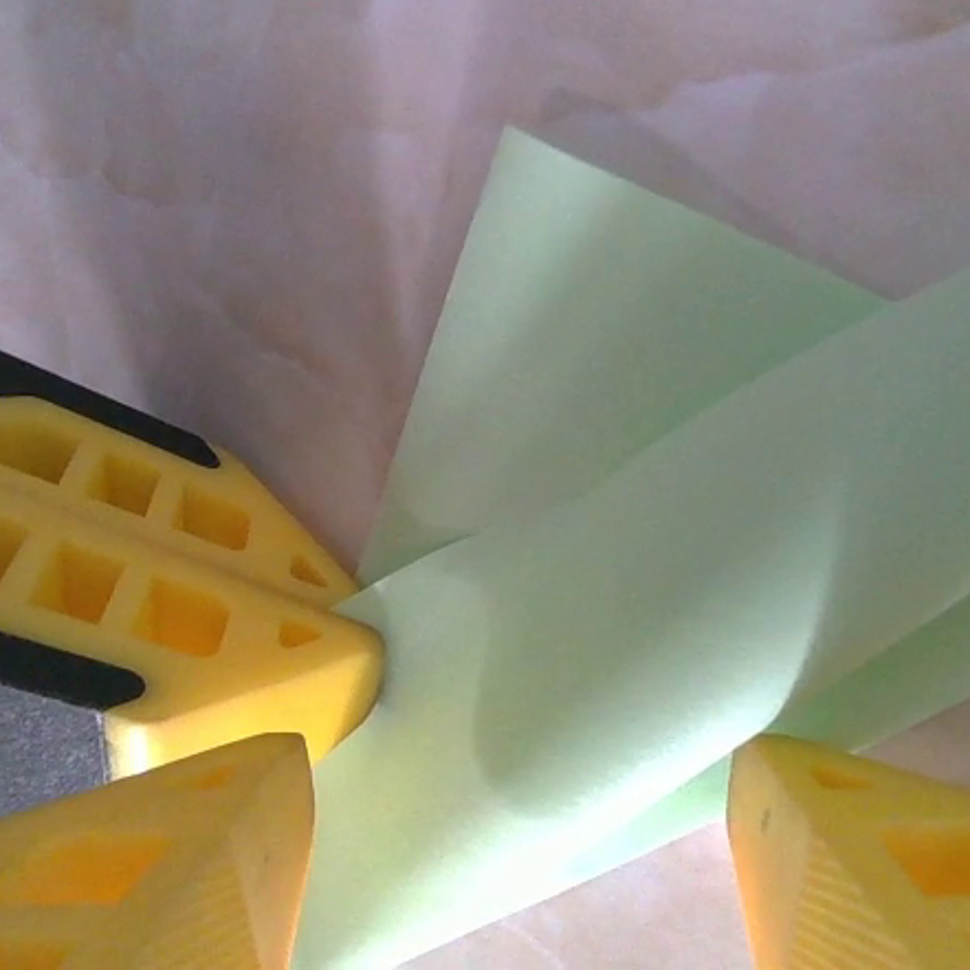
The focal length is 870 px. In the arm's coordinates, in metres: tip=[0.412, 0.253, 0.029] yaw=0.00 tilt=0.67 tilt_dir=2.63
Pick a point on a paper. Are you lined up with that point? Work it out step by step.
Paper: at (588, 649)
Spot straight below the gripper: (539, 765)
Error right in the image ≈ 0.005 m
Error up in the image ≈ 0.014 m
Image right, in the arm's axes = (cos(yaw), sin(yaw)) = (cos(0.00), sin(0.00)) = (1.000, 0.000)
Image up, in the arm's axes = (-sin(yaw), cos(yaw)) = (0.000, 1.000)
Move = error right × image right + error up × image up = 0.005 × (1.000, 0.000) + 0.014 × (0.000, 1.000) = (0.005, 0.014) m
Goal = tip + move = (0.412, 0.253) + (0.005, 0.014) = (0.417, 0.267) m
Distance to move = √(0.005² + 0.014²) = 0.015 m
Lined up (within 0.02 m)? 0.015 < 0.02, so yes
